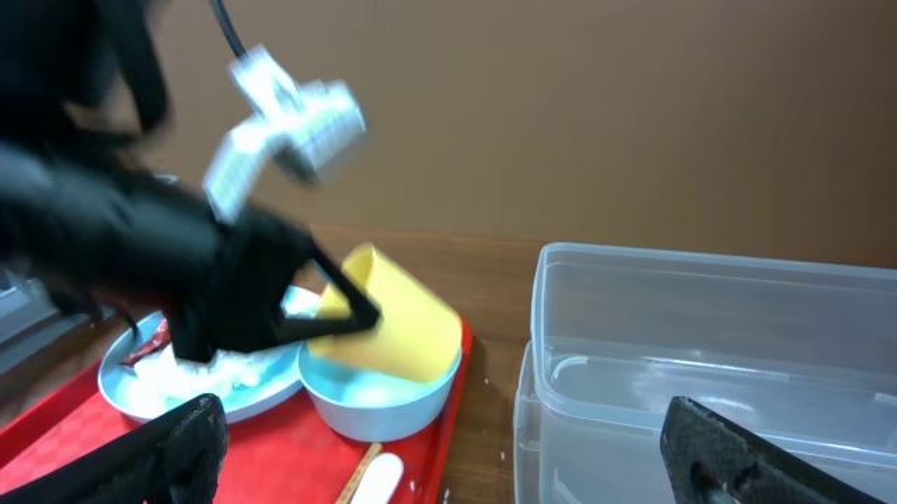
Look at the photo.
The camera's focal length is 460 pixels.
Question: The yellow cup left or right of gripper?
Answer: left

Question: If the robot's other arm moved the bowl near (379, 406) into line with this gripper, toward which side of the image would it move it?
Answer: right

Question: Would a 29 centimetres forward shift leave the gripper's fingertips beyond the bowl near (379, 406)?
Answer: yes

